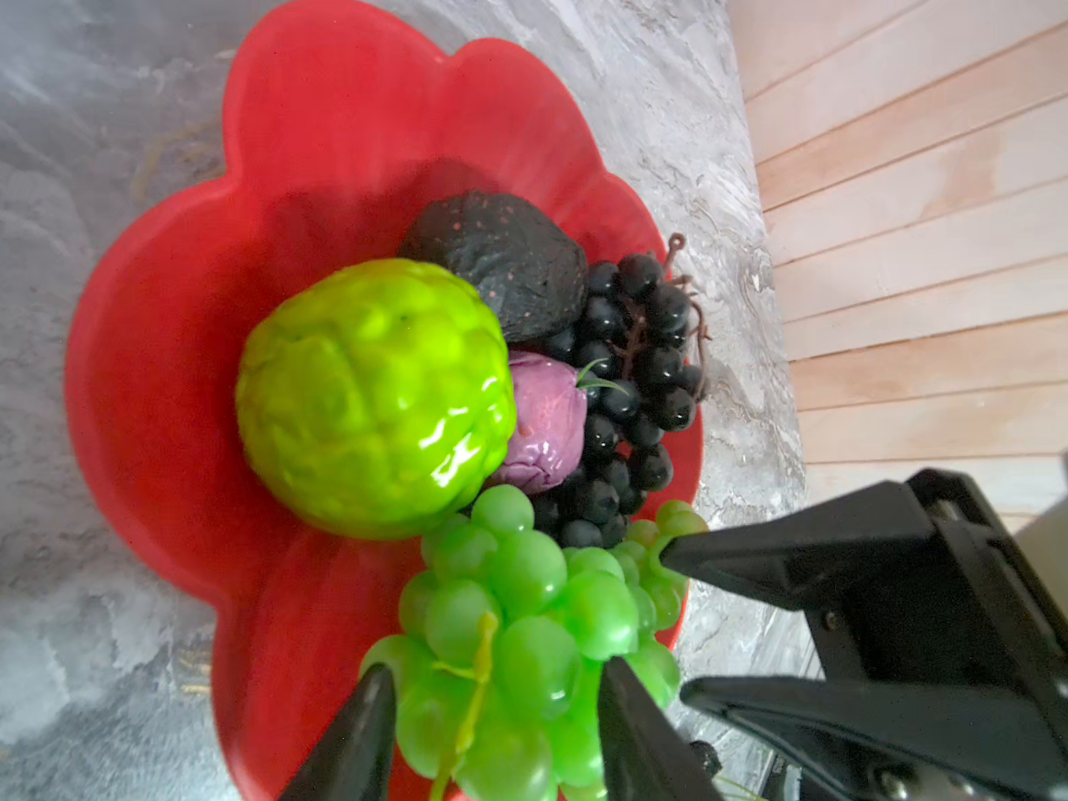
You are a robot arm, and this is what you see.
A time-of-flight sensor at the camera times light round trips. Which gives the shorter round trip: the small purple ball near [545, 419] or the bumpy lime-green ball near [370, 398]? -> The bumpy lime-green ball
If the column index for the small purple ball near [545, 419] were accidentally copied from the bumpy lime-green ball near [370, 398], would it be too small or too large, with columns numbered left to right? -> Too small
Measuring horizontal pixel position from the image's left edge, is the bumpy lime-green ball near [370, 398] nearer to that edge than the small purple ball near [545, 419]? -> Yes
